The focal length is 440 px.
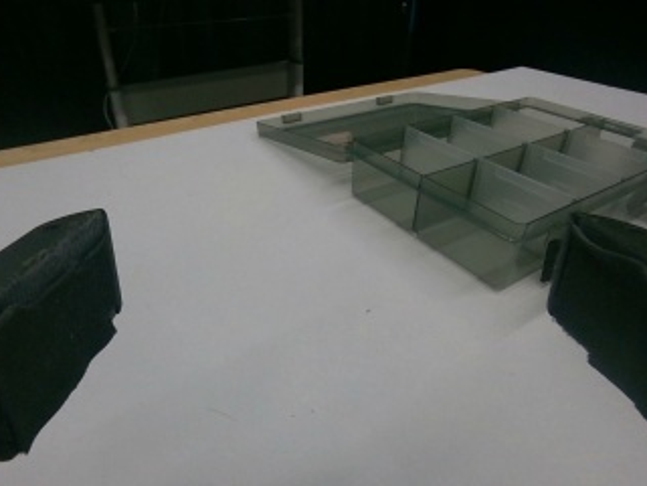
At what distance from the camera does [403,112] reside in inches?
18.27

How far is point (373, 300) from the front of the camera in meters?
0.223

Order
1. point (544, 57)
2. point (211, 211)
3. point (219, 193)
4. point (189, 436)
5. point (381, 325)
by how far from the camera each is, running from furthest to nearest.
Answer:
1. point (544, 57)
2. point (219, 193)
3. point (211, 211)
4. point (381, 325)
5. point (189, 436)

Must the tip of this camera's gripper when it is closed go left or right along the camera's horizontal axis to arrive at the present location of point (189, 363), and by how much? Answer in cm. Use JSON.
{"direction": "left", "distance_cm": 5.7}

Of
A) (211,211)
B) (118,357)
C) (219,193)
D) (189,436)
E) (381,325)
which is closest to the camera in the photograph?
(189,436)

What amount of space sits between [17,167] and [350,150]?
267 millimetres

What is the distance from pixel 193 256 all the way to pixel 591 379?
0.663 feet

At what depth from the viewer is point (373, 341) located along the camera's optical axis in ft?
0.655

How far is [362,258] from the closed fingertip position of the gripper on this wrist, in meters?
0.148

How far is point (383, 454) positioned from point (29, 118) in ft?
3.576

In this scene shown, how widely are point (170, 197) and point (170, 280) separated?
9.6 cm

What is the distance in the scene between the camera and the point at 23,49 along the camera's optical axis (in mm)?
879

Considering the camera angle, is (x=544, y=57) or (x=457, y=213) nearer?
(x=457, y=213)

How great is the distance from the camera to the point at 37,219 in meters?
0.275

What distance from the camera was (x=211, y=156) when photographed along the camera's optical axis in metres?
0.368

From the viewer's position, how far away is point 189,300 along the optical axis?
21.7cm

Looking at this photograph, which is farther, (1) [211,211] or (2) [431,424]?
(1) [211,211]

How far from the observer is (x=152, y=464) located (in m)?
0.147

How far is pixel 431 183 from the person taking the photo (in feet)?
0.796

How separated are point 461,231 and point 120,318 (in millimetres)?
182

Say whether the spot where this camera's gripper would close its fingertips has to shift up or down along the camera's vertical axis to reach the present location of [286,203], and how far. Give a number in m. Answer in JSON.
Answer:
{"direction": "up", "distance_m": 0.023}

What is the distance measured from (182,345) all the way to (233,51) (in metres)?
0.975

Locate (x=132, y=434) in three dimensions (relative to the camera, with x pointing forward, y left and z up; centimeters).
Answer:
(15.5, 6.9, -6.9)

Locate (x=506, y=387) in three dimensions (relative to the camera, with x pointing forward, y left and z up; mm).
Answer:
(181, -74, -59)

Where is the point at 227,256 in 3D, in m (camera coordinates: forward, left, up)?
(0.250, 0.055, -0.008)

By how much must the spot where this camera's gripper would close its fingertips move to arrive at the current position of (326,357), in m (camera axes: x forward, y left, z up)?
(0.083, -0.001, -0.054)
